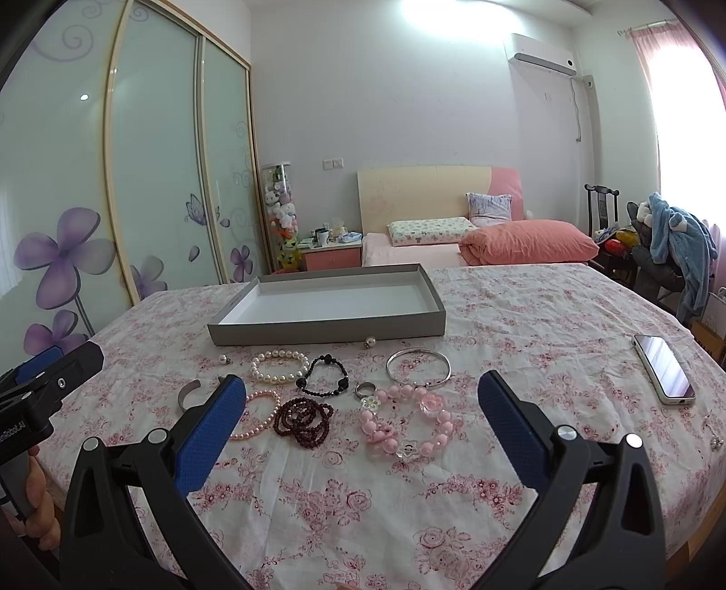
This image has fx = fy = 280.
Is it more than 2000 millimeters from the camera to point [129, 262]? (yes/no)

no

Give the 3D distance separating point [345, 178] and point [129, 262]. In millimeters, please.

1841

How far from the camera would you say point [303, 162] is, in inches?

87.1

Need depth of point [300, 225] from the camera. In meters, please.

2.419

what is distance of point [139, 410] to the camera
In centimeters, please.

23.3

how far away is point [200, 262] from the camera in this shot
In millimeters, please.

1443

